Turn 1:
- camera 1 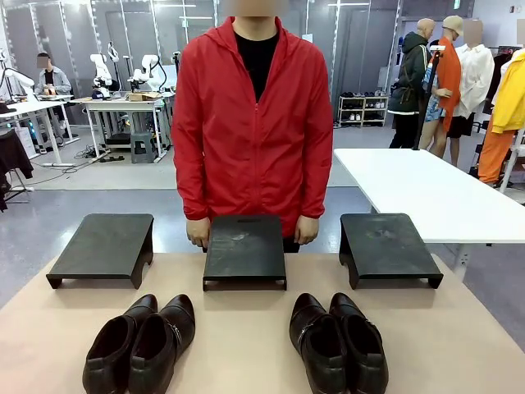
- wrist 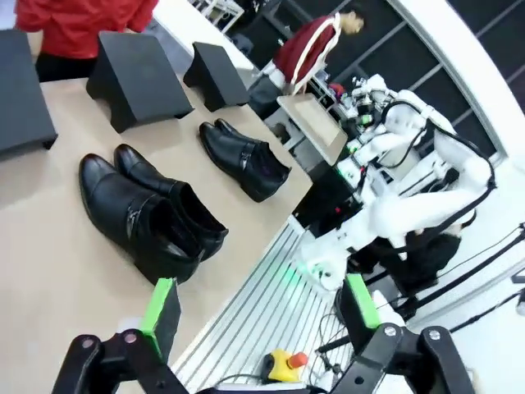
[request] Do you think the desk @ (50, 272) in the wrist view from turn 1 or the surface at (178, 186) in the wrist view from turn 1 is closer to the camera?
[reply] the desk @ (50, 272) in the wrist view from turn 1
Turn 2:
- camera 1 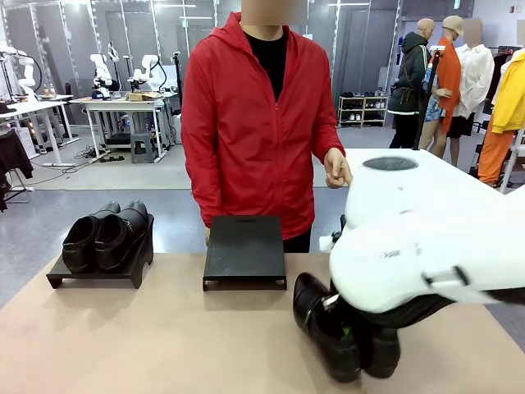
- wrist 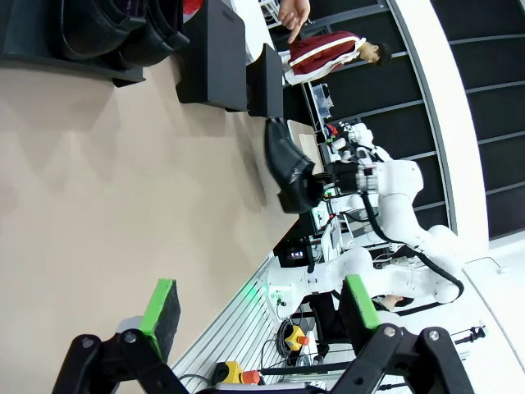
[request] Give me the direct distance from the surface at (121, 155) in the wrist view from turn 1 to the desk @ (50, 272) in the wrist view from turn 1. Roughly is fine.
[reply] around 25 cm
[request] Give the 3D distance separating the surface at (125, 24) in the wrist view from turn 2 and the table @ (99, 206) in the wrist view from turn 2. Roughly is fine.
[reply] around 21 cm
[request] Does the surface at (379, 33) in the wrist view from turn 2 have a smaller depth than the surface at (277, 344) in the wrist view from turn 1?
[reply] no
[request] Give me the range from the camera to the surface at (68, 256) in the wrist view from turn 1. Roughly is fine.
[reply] around 36 cm
